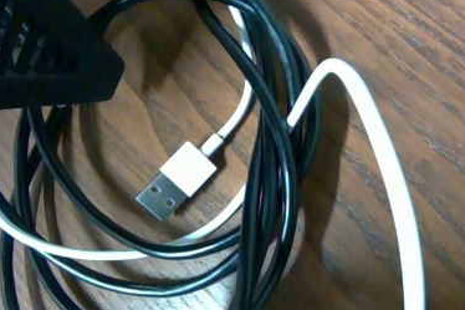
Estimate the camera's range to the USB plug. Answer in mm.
139 millimetres

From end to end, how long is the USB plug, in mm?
27 millimetres

